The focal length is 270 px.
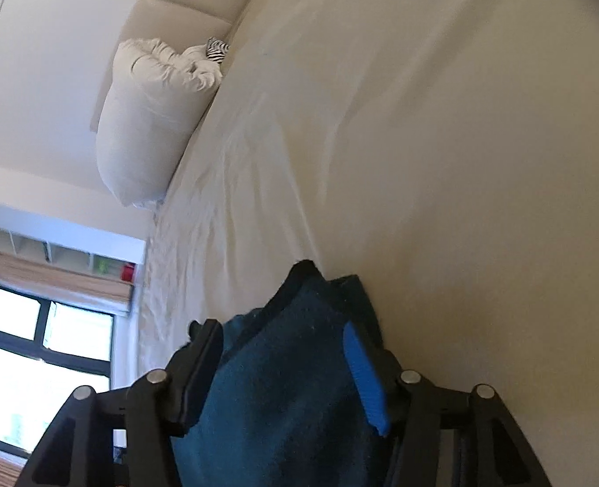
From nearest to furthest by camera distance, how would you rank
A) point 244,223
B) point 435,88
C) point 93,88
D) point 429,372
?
1. point 429,372
2. point 435,88
3. point 244,223
4. point 93,88

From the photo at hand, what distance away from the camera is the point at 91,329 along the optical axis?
73.06 inches

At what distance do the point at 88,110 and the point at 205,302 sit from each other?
1.866 m

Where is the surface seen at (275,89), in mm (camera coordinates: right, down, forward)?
(-29, -209, 327)

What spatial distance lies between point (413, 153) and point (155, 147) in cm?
101.5

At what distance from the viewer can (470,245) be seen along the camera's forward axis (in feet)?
0.324

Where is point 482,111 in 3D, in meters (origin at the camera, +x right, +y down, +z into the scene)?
(0.091, -0.065, 0.100)

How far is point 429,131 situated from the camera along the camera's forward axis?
126 millimetres

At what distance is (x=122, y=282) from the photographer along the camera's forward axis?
6.778 feet

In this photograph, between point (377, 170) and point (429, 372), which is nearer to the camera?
point (429, 372)

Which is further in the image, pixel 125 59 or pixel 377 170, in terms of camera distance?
pixel 125 59

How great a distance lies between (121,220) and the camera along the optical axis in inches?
68.80

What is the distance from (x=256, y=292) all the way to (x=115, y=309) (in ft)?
7.984

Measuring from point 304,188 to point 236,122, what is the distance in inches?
11.99

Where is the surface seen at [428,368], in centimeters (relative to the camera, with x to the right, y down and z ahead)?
(5.7, 5.3, 9.9)

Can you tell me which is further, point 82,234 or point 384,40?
point 82,234

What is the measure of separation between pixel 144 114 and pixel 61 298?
2.015 m

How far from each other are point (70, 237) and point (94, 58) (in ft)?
4.340

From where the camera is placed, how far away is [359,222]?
0.509 ft

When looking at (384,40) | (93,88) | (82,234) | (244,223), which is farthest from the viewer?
(82,234)

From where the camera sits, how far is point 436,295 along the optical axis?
10.7 cm

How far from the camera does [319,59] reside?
0.814 feet

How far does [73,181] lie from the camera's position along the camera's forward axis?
61.95 inches
